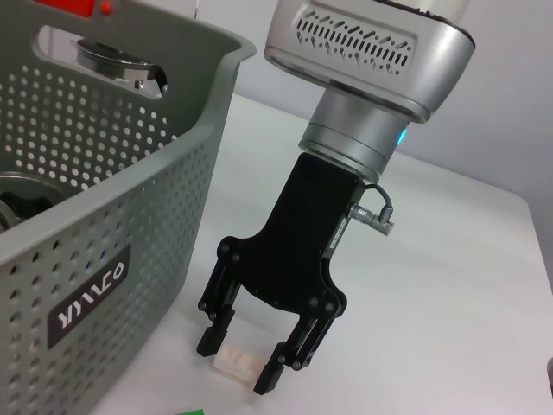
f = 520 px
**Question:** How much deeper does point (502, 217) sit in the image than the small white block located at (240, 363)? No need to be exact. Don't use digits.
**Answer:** thirty-five centimetres

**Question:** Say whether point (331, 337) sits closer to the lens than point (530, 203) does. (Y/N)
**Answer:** Y

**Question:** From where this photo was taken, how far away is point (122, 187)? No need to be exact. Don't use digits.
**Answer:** twenty-one centimetres

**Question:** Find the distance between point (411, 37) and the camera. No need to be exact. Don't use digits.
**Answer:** twenty-three centimetres

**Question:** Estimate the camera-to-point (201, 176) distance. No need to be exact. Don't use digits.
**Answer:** thirty-three centimetres

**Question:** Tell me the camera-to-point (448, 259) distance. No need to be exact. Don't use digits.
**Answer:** fifty-seven centimetres

